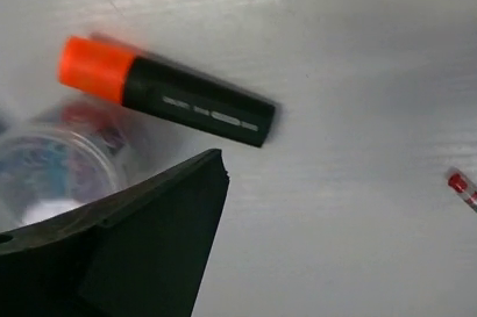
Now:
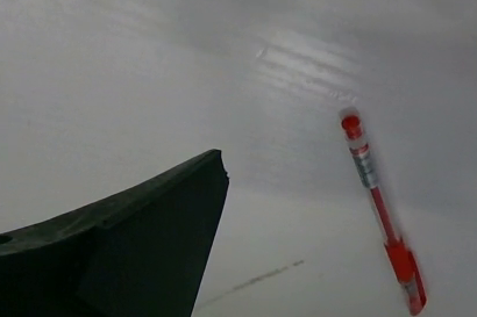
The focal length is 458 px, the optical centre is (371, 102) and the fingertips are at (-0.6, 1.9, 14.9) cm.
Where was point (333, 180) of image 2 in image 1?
[471, 232]
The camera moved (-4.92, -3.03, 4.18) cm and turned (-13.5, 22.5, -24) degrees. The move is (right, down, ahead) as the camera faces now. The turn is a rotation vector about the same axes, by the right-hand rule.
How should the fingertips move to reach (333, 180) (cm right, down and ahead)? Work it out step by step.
In image 1: (471, 232)
Lens distortion: small
With the camera's turn undone = (471, 232) rotated by (13.5, -22.5, 24) degrees = (255, 114)
Parallax in x = 255 - 333 = -78 px
Pixels from centre = 255 - 371 = -116 px
Depth = (focal length * move right - pixels from centre * move ahead) / parallax = (458 * (-4.92) - (-116) * 4.18) / (-78) = (-2253.36 - (-484.88)) / (-78) = -1768.48 / (-78) = 22.7 cm
Right of the camera = (x - centre x) * depth / focal length = (333 - 371) * 22.7 / 458 = -1.9 cm
Down from the camera = (y - centre y) * depth / focal length = (180 - 102) * 22.7 / 458 = 3.9 cm
Offset = (right, down, depth) - fingertips = (-1.9, 3.9, 22.7) - (-0.6, 1.9, 14.9) = (-1.3, 2.0, 7.8) cm
Is that point where the fingertips would close? no
